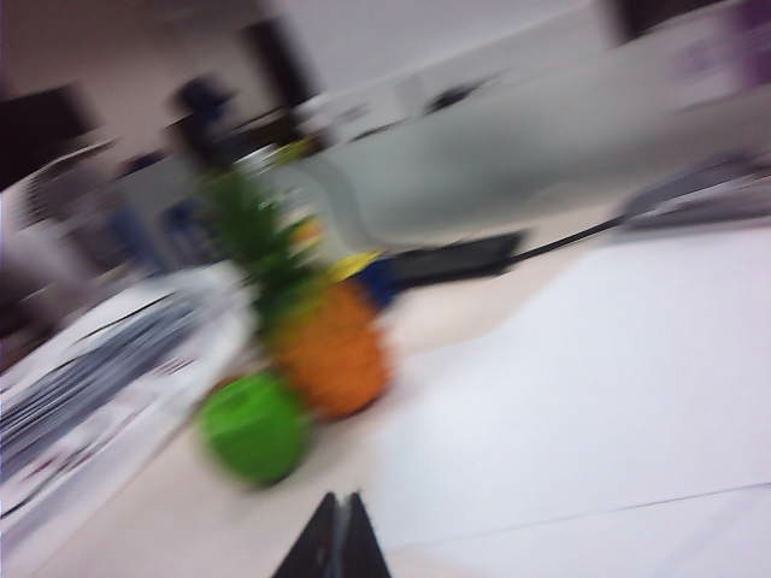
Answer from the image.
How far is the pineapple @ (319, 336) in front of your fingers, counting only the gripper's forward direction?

roughly 27.3 cm

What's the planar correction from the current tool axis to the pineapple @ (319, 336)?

5.2 cm left / 16.8 cm down

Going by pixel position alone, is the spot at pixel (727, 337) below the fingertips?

no

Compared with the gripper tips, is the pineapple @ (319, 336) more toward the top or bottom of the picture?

top

